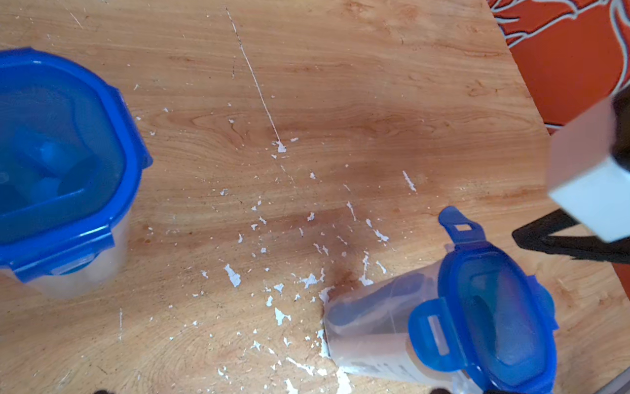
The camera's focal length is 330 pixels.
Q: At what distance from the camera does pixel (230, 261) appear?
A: 28.4 centimeters.
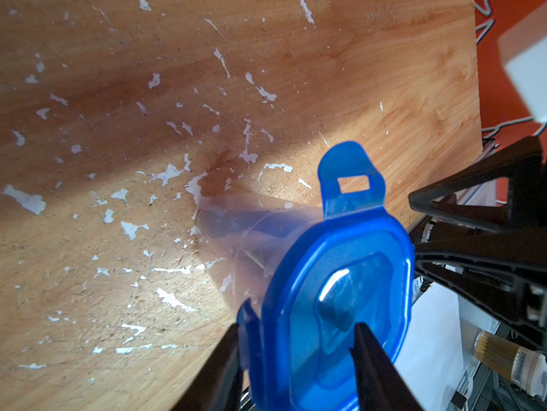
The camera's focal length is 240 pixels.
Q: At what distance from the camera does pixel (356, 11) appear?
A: 25.1 centimeters.
